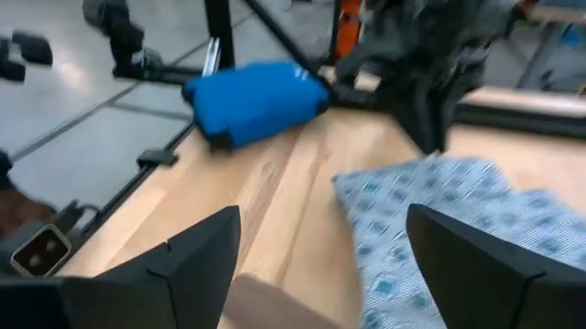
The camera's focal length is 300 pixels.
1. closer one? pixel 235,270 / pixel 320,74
pixel 235,270
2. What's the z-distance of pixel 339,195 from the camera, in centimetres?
35.1 centimetres
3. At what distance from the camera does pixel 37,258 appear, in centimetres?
29.5 centimetres
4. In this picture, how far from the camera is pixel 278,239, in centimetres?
34.6 centimetres
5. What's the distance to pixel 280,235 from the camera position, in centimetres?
35.2 centimetres
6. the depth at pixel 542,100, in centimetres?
59.7 centimetres
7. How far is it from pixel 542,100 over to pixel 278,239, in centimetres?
62.4 centimetres
